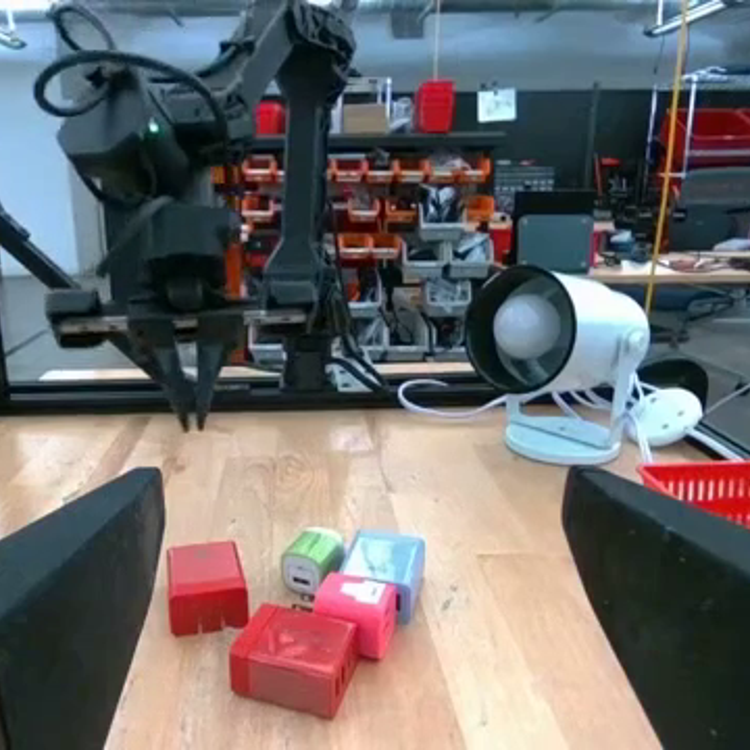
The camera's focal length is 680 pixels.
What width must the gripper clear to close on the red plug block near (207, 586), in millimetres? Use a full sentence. The red plug block near (207, 586) has a width of 42 mm.
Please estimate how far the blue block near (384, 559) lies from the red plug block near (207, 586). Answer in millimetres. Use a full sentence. From the blue block near (384, 559) to the red plug block near (207, 586) it is 106 mm.
